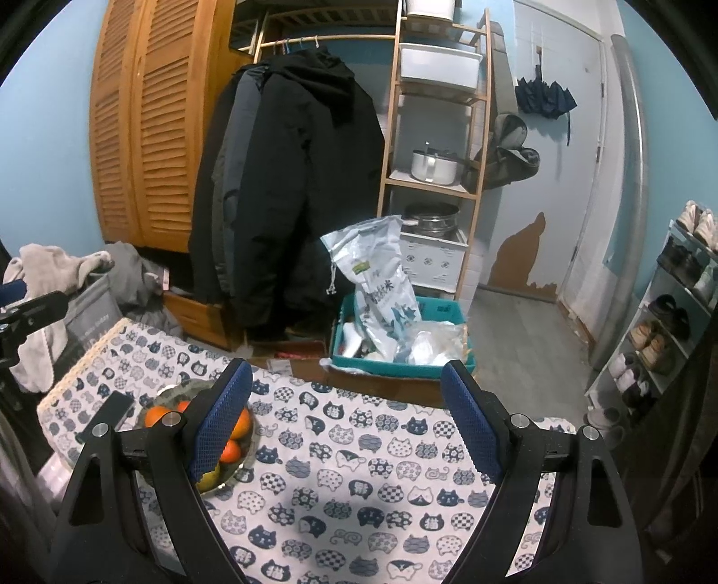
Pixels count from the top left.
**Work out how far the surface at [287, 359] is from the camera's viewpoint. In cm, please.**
around 85 cm

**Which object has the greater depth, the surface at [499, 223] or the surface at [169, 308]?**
the surface at [499, 223]

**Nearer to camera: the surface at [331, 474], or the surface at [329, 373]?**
the surface at [331, 474]

